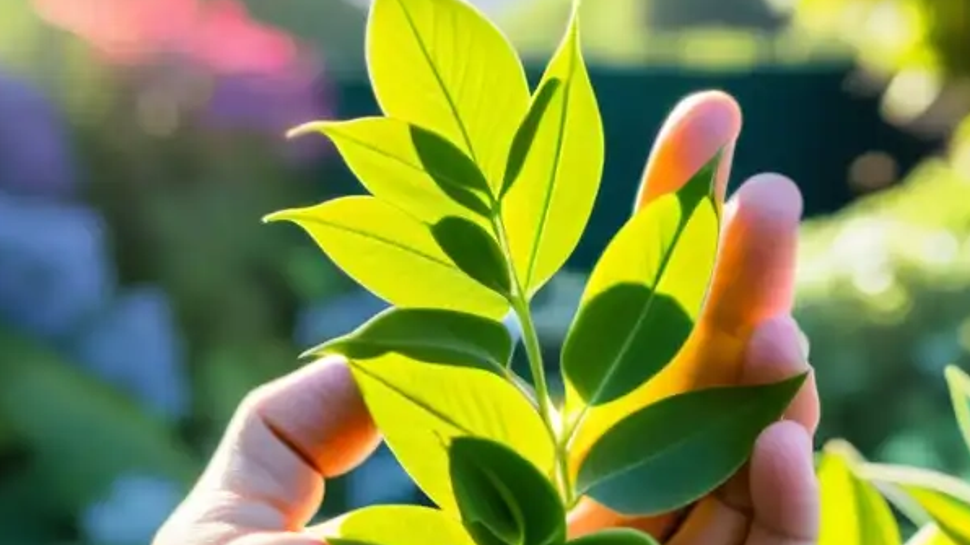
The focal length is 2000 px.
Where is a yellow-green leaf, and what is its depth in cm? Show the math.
Position in the image: (554, 165)
Edge pixels: (531, 292), (578, 12)
Size in pixels = √((578 − 531)² + (292 − 12)²) = 284 px
True size ≈ 5.4 cm
Distance = focal length × true size / size in pixels = 2000 × 5.4 / 284 = 38.0 cm
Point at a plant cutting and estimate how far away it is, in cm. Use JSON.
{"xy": [456, 345], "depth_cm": 38.2}
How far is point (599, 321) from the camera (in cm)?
38.7
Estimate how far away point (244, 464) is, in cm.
44.8
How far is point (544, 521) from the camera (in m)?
0.384
